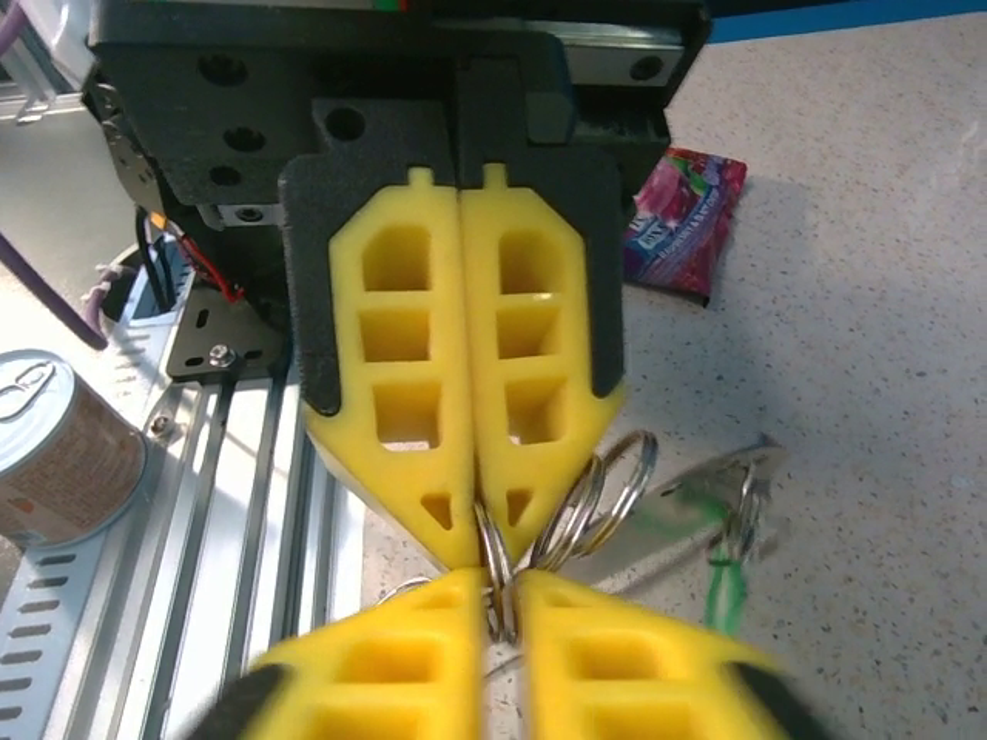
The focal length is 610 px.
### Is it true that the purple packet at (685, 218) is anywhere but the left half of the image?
Yes

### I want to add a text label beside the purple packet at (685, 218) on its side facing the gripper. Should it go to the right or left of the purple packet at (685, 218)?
Left

